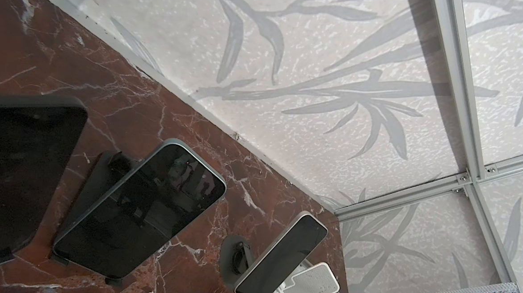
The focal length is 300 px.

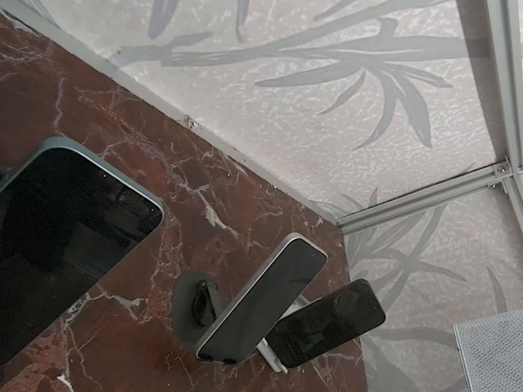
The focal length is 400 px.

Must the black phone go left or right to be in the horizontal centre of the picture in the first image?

right

